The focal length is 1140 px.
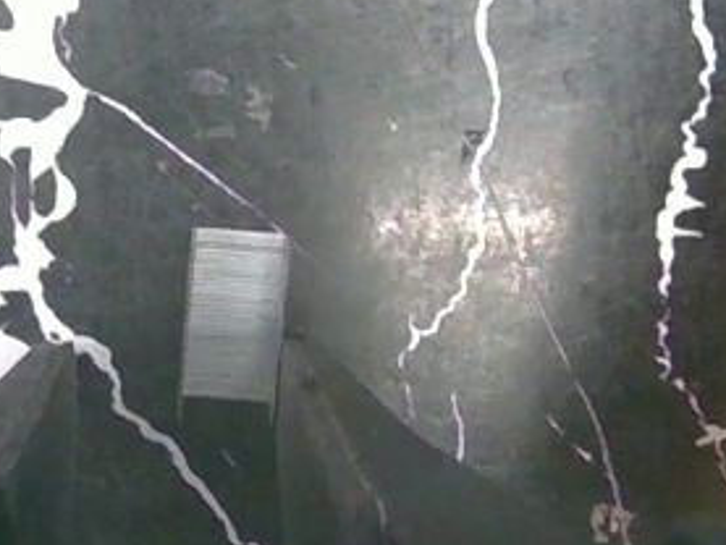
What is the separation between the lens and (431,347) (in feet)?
0.513

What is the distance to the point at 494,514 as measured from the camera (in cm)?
9.2

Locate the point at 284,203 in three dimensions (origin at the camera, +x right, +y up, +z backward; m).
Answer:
(-0.011, 0.009, -0.148)

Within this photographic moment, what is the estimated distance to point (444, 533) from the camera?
0.277 feet

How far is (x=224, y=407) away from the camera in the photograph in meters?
0.155

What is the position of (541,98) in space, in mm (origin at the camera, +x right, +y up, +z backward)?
(22, 22, -148)

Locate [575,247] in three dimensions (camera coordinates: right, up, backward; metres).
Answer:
(0.027, 0.003, -0.155)

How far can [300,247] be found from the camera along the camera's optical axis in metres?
0.150

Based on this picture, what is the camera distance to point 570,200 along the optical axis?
0.502ft

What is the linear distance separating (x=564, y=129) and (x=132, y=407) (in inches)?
2.67

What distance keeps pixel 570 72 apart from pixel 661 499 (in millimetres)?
62

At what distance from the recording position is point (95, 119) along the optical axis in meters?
0.141

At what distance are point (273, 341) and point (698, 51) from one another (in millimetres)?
66

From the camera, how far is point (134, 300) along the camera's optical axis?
0.149 meters

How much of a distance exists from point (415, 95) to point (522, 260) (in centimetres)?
2.7

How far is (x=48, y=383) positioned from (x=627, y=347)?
78mm

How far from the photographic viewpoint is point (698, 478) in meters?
0.167
